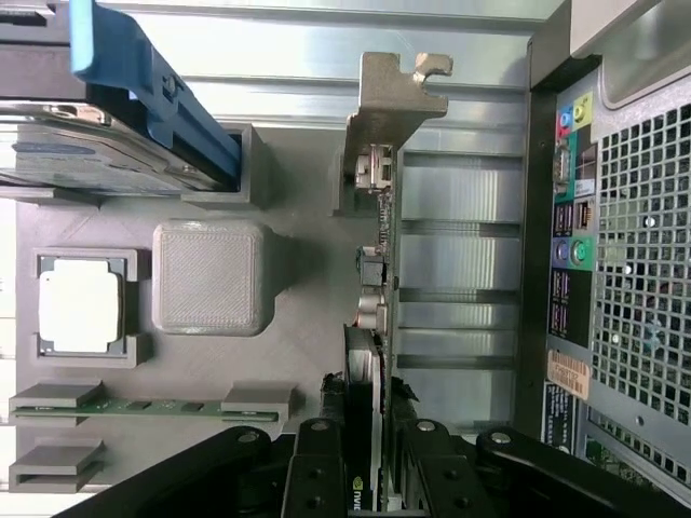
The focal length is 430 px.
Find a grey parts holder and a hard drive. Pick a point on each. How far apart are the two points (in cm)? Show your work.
Grey parts holder: at (217, 281), depth ~ 10.1 cm
Hard drive: at (99, 118), depth ~ 9.8 cm
Offset across the image ~ 4.7 cm
Depth offset = 10.1 - 9.8 = 0.3 cm
Straight-line distance = sqrt(offset across the image**2 + depth offset**2) = sqrt(4.7**2 + 0.3**2) = 4.7 cm
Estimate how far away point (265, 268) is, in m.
0.104
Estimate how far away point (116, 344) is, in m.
0.228
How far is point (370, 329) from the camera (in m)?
0.151
